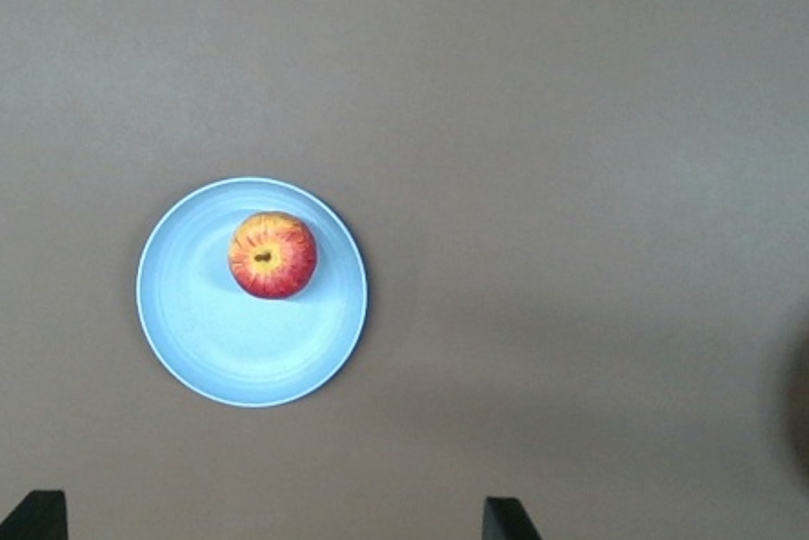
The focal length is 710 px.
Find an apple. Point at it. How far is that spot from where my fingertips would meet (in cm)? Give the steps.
Where the fingertips would meet: pixel (276, 537), depth ≈ 16.4 cm
Apple: pixel (271, 255), depth ≈ 56.4 cm
Forward = object depth − fingertip depth = 56.4 − 16.4 = 40.0 cm
Right of the fingertips ≈ -2.8 cm
Down from the fingertips ≈ -7.5 cm
Straight-line distance = √(forward² + right² + down²) = √(40.0² + (-2.8)² + (-7.5)²) = 40.8 cm
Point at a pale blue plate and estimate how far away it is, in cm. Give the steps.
Position in the image: (244, 350)
Edge pixels: (137, 292), (366, 292)
Apparent size = 366 − 137 = 229 px
True size ≈ 19.9 cm
Distance from the camera = focal length × true size / apparent size = 710 × 19.9 / 229 = 61.7 cm
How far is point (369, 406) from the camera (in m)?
0.635
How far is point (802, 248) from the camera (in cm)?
60.1
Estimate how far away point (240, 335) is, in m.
0.628
